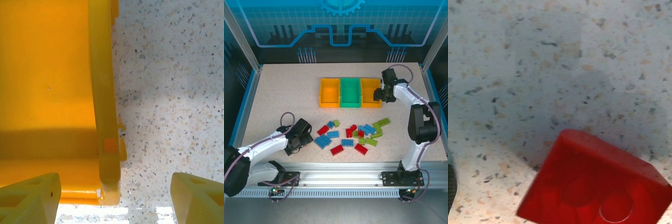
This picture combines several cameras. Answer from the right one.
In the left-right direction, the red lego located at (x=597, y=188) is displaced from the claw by one centimetre right.
